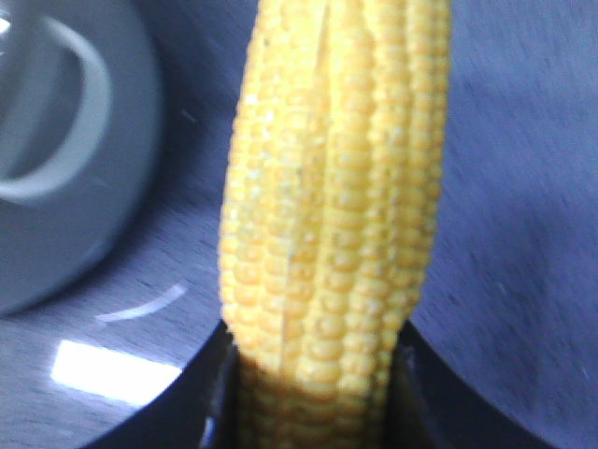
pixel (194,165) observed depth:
12.0 in.
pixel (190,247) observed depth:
11.6 in.
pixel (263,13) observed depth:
3.5 in.
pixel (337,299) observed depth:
3.2 in.
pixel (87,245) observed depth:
10.0 in.
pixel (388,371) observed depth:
3.4 in.
